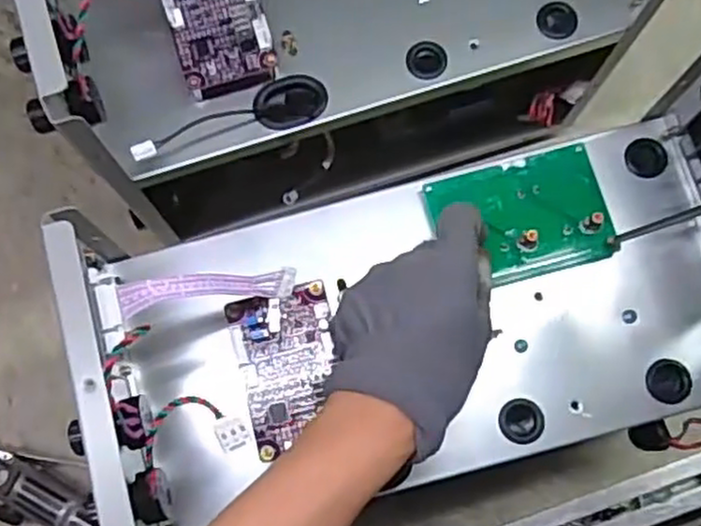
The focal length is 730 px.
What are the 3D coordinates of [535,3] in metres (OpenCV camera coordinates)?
(0.121, -0.169, 0.494)

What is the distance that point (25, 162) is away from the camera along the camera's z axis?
25.32 inches

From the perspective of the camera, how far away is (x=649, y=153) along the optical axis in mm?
468

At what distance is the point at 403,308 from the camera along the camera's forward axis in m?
0.37

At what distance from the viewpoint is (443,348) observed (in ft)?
1.19

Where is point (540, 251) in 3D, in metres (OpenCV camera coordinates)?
(0.115, -0.006, 0.446)

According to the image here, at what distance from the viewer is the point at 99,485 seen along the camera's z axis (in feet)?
1.03

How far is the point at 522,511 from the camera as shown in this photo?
1.891 feet

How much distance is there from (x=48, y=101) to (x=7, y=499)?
342 mm

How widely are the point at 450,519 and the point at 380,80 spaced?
346 millimetres

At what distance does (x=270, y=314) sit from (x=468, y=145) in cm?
29.2

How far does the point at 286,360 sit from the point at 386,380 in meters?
0.08

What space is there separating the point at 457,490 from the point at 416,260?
282 mm

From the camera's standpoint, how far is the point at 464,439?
437mm

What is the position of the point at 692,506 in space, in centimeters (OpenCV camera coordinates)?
(27.6, 19.9, 58.6)

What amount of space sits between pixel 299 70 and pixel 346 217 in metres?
0.10

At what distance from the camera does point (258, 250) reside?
45.5 centimetres

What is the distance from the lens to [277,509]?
329 millimetres
